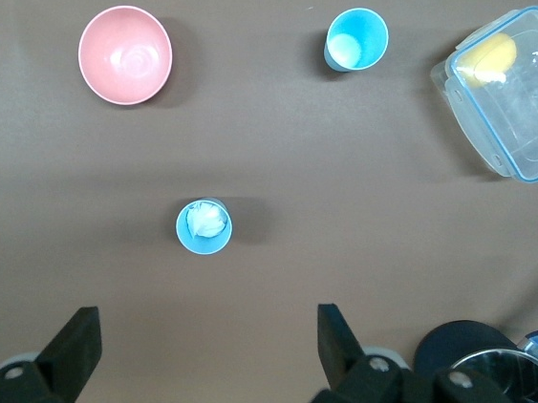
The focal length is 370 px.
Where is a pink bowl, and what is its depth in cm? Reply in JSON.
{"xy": [125, 54], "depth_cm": 55.5}
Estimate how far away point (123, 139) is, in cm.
58.1
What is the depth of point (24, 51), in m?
0.574
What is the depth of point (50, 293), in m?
0.620
